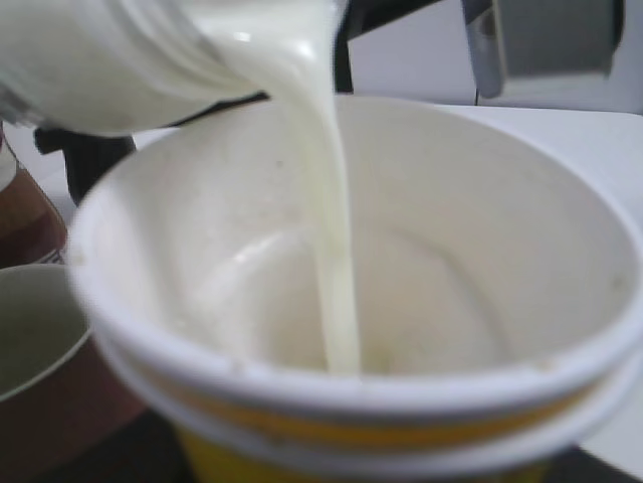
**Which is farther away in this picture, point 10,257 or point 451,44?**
Point 451,44

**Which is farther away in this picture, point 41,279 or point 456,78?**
Point 456,78

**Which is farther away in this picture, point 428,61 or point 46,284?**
Point 428,61

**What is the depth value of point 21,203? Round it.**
23 centimetres

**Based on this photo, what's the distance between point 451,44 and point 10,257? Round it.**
55 centimetres

